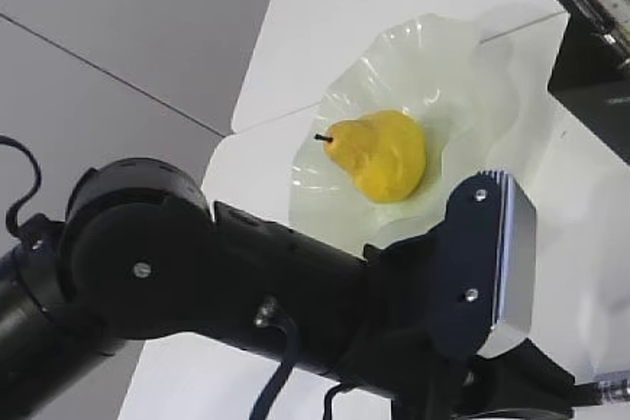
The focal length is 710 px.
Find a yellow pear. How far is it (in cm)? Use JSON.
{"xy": [375, 154], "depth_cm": 54.9}
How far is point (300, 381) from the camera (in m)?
0.616
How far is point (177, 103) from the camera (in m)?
1.409
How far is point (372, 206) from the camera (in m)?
0.609
